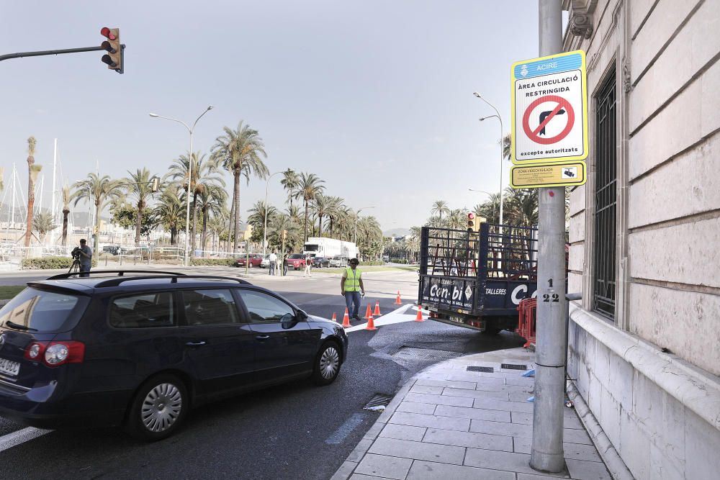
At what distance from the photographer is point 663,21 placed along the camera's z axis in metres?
3.43

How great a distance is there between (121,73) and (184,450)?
10948 mm

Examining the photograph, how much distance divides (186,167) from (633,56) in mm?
47359

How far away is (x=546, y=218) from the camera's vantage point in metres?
3.80

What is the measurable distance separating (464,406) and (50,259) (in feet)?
108

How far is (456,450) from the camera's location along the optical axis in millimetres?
4355

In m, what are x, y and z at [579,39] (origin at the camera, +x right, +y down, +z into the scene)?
(2.99, -2.73, 6.71)

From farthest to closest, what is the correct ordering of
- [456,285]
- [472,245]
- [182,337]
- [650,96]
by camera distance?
[472,245]
[456,285]
[182,337]
[650,96]

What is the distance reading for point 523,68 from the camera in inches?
151

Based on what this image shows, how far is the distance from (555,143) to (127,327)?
3.93 m

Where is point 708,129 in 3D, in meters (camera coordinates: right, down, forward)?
(1.88, -0.59, 2.66)

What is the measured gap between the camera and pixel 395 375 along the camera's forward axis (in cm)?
746

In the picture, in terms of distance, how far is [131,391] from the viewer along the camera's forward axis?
431 cm

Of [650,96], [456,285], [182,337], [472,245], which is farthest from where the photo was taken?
[472,245]

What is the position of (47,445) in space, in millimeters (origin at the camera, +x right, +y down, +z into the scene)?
(-2732, 1803, 4312)

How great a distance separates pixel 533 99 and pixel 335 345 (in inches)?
169

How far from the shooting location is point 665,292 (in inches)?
132

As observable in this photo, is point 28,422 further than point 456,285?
No

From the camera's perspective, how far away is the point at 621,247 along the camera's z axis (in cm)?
431

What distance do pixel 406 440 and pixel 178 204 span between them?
5204cm

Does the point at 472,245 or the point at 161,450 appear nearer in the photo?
the point at 161,450

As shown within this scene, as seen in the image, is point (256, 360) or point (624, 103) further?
point (256, 360)

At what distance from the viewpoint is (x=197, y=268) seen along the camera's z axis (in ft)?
125
